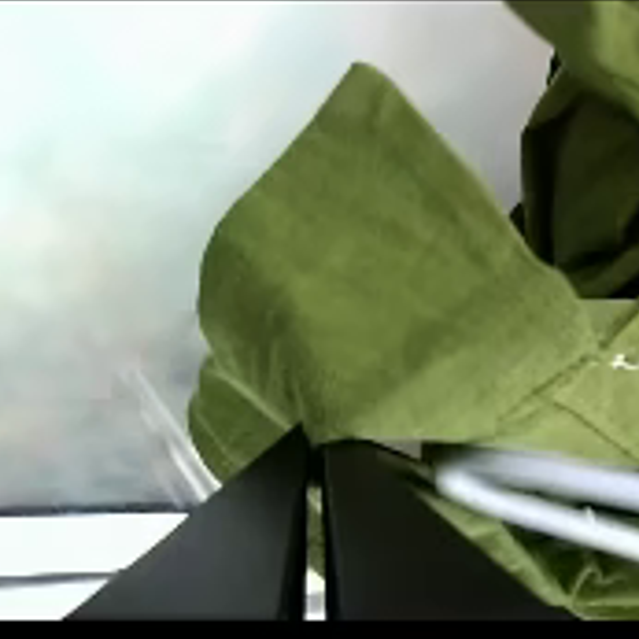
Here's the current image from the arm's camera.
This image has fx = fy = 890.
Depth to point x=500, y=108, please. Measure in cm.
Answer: 35.6 centimetres
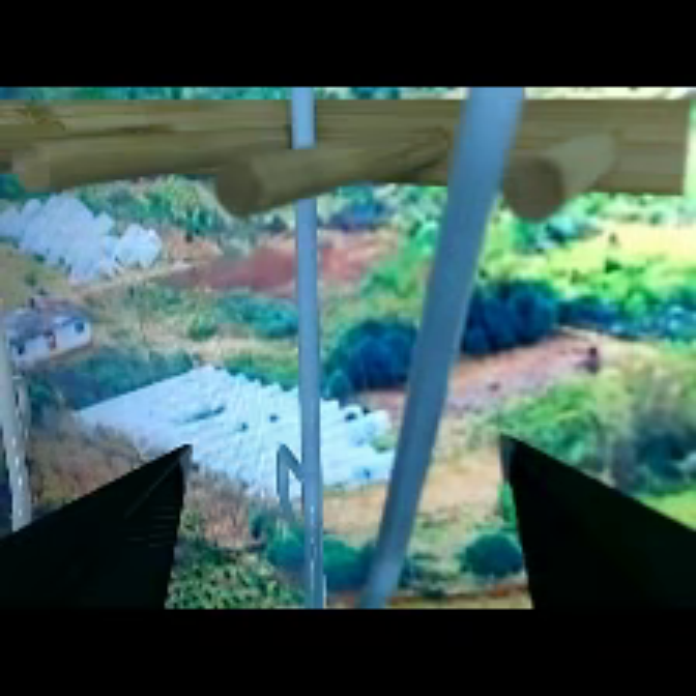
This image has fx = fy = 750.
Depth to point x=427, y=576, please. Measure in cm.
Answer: 24.3 centimetres
